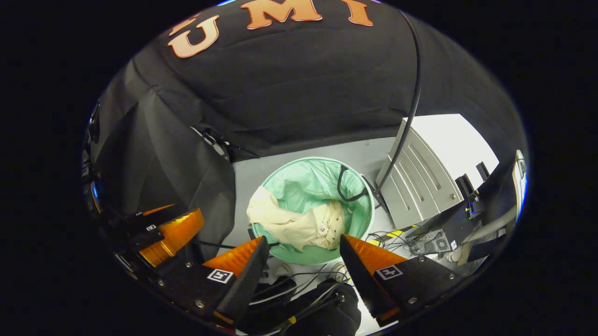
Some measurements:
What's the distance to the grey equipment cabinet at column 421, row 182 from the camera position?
41.6 centimeters

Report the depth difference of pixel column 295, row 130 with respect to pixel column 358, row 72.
38.6 centimeters

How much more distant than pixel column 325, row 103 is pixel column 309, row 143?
27.6 centimeters

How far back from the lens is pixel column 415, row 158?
44.1 centimeters

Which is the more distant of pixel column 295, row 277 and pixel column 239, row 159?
pixel column 239, row 159

